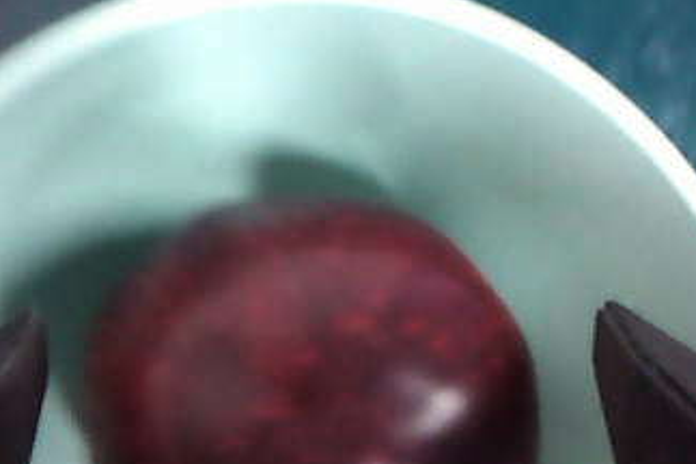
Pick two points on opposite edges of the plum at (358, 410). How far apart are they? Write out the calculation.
Real size ≈ 5.7 cm
Opposite edges: (89, 410), (537, 410)
Size in the image = 537 − 89 = 448 px
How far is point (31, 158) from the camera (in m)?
0.139
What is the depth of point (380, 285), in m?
0.122
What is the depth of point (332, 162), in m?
0.174
